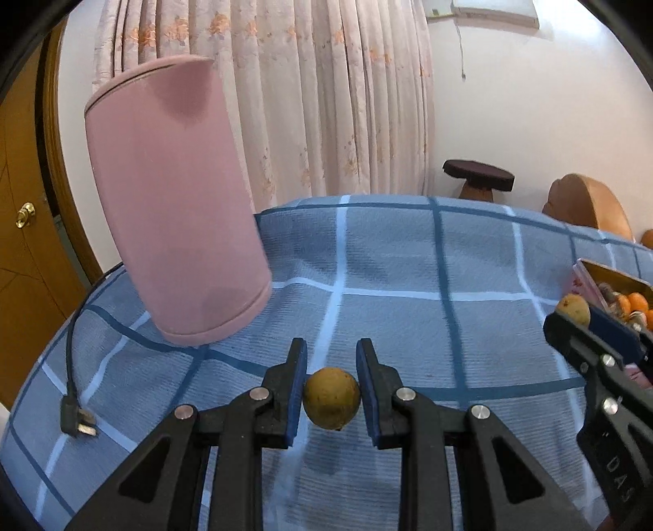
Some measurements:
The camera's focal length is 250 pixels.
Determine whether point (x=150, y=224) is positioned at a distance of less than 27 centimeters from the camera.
Yes
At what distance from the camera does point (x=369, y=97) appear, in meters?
1.147 meters
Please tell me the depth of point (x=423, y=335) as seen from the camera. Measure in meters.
0.189 meters
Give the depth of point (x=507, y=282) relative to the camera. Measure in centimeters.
21.8 centimeters
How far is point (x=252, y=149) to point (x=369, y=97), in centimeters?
82.0 centimeters
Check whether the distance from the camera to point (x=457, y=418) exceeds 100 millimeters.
No
